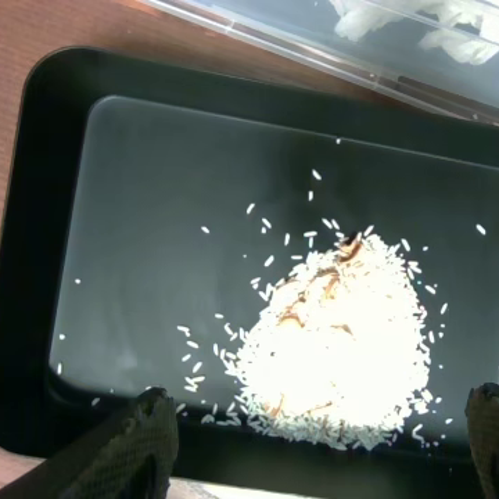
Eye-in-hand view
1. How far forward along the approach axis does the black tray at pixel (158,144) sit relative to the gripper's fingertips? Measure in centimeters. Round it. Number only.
17
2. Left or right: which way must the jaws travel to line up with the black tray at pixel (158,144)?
left
